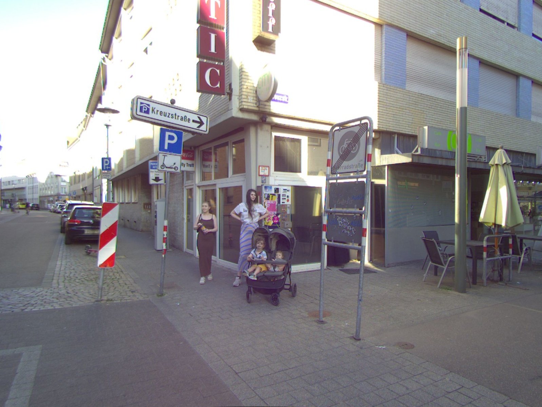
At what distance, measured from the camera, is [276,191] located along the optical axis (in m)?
6.75

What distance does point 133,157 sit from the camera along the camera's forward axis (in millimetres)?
14691

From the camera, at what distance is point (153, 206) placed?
11.0 m

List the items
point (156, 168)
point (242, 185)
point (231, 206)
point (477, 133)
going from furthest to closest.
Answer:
point (477, 133), point (242, 185), point (231, 206), point (156, 168)

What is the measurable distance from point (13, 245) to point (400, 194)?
39.9 ft

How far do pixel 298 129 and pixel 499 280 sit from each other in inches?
198

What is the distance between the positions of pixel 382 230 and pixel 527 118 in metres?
8.42

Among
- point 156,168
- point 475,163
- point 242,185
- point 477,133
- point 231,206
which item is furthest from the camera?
point 477,133

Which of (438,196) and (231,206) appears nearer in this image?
(231,206)

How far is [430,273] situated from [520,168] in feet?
18.6

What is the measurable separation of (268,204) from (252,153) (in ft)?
3.51

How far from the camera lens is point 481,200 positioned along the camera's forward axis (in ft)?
23.1

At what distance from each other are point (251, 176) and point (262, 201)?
592mm

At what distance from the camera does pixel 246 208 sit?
20.5 ft

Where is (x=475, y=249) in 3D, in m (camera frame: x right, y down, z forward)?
(4.62, 1.00, 7.77)

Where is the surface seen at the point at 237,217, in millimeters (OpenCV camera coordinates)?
(-645, 251, 6337)

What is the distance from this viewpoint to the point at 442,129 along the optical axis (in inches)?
330

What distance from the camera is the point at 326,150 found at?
15.0 ft

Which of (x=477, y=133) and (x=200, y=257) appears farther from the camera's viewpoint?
(x=477, y=133)

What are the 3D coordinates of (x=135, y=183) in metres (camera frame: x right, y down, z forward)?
(-7.64, -1.06, 18.51)

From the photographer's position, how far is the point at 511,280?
22.4 feet

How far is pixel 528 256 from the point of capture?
9857mm

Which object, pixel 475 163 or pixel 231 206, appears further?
pixel 475 163
